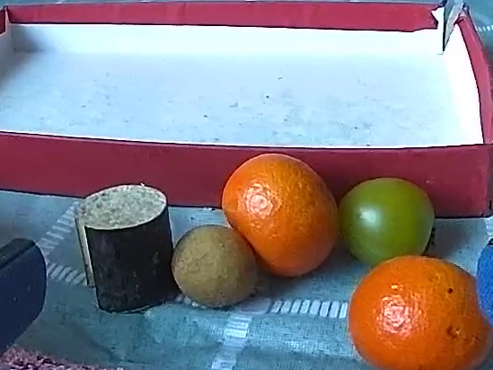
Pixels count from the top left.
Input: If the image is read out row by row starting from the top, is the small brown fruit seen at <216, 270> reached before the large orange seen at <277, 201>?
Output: No.
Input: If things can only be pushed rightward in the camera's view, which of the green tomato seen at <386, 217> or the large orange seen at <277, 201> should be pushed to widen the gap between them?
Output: The green tomato.
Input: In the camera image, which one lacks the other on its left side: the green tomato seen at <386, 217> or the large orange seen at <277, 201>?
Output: The large orange.
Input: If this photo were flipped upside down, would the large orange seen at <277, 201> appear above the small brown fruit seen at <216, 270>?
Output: No.
